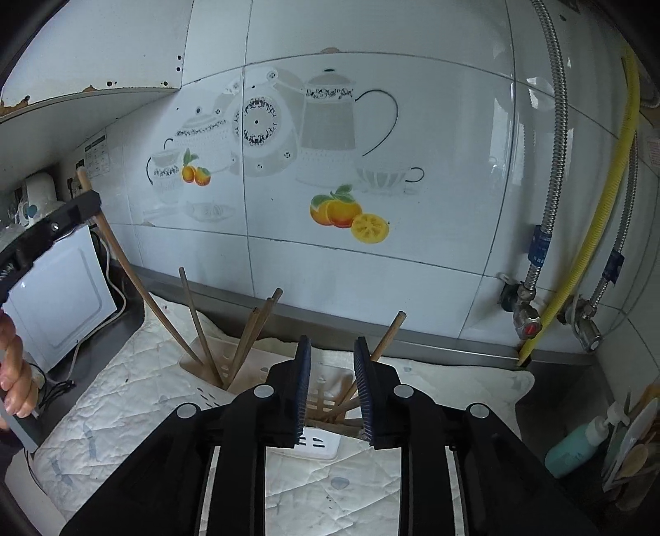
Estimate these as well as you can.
1. Could you work out the distance between the quilted white mat at (136, 396) and the point at (385, 248)?
0.476 m
2. Could you work out the distance between the point at (341, 483) and the point at (476, 418)?
0.291 m
3. Could you work out the distance between the point at (403, 107) and the point at (279, 281)?
0.293 m
